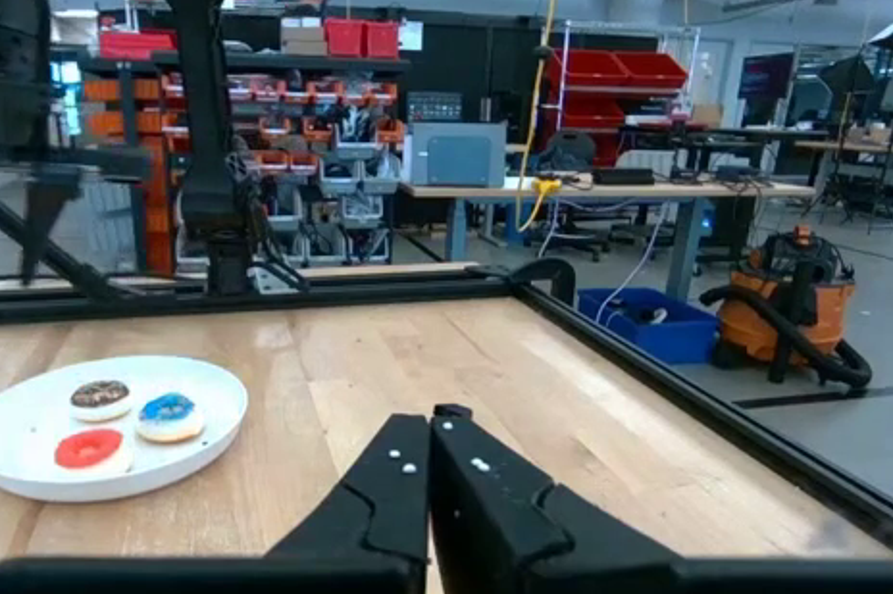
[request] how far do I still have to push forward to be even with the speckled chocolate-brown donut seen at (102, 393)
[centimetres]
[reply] ~34.0 centimetres
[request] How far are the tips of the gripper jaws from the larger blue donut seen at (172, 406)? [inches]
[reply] ~15.1 inches
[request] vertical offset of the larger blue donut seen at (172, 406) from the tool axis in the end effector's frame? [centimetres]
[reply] down: 16.5 centimetres
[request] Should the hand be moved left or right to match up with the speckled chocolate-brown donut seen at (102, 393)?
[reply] left
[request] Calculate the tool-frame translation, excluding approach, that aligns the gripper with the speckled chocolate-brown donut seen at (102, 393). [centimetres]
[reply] left: 21.6 centimetres; down: 17.0 centimetres
